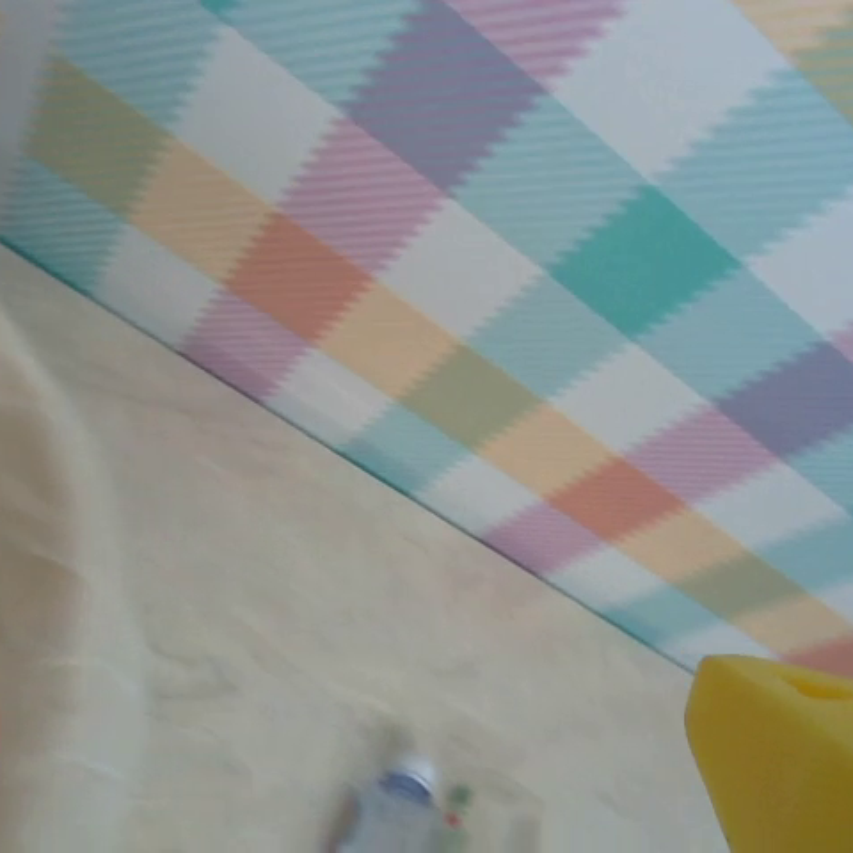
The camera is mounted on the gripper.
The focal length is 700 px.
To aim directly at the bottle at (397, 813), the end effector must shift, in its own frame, down.
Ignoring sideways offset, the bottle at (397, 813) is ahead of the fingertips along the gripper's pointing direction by 0.235 metres.
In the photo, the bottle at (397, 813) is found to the right of the gripper.
